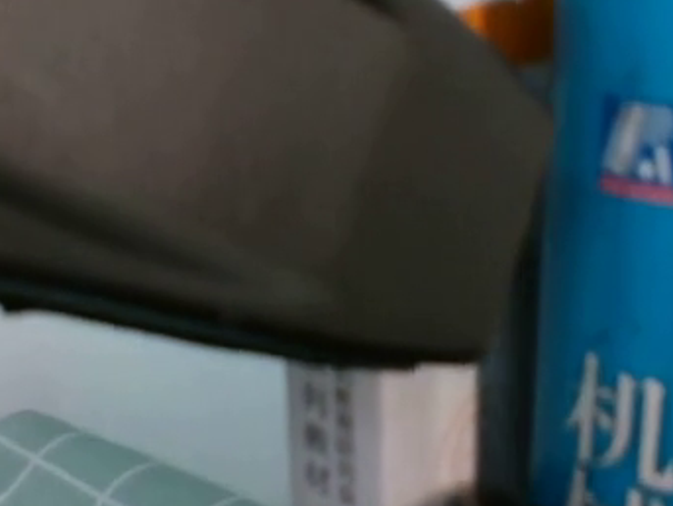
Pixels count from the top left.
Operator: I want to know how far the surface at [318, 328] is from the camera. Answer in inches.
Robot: 3.1 inches
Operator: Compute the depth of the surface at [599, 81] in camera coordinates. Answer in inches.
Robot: 3.7 inches
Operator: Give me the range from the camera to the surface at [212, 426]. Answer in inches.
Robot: 21.3 inches
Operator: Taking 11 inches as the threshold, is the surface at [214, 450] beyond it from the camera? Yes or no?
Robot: Yes
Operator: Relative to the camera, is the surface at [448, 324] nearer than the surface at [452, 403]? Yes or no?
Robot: Yes
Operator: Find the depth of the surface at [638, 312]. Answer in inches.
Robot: 3.9 inches
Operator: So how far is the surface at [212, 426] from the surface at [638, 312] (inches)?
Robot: 17.9 inches
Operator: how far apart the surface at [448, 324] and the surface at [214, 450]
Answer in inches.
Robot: 18.6 inches
